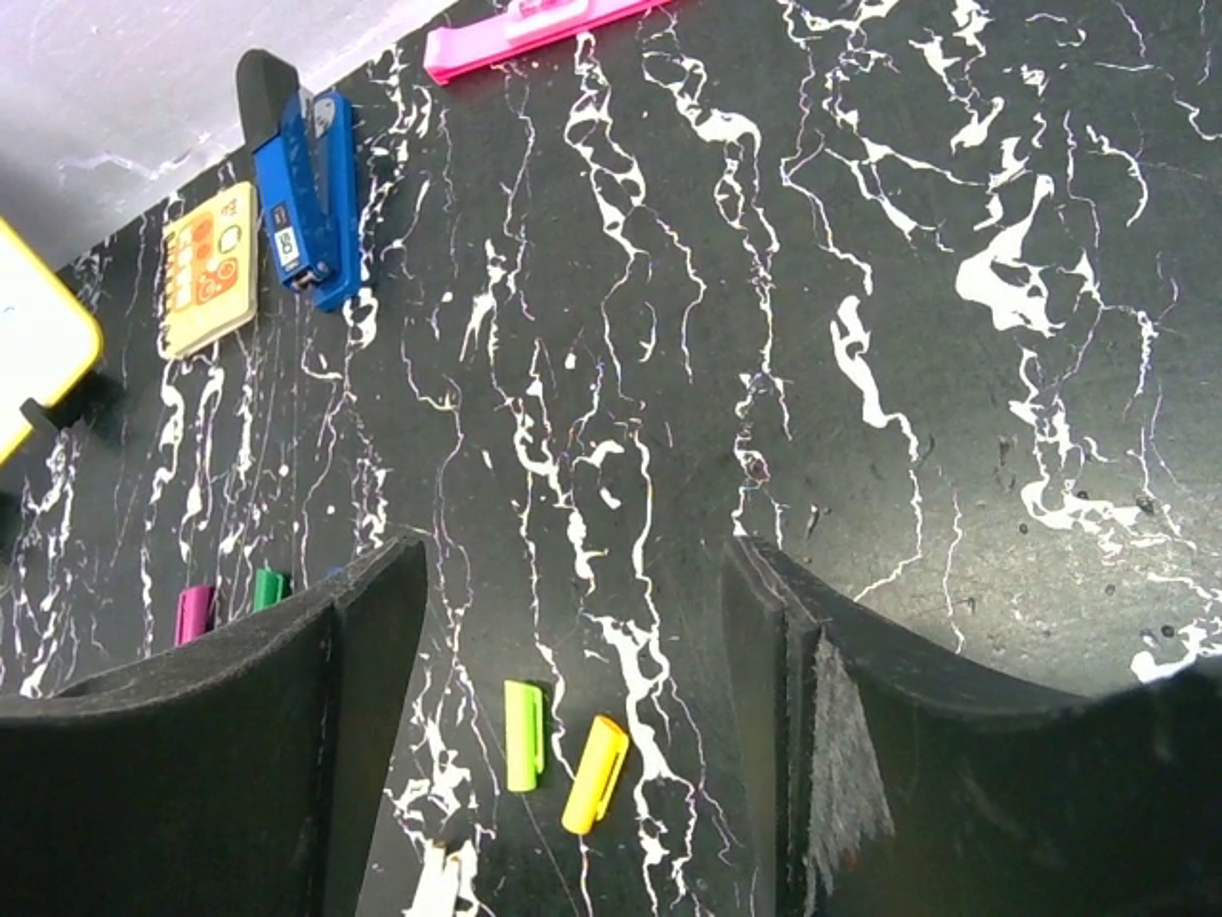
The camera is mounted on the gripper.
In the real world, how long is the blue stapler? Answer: 14.5 centimetres.
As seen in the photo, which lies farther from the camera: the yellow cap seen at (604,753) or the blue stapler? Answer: The blue stapler.
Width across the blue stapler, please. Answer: 5.7 centimetres.
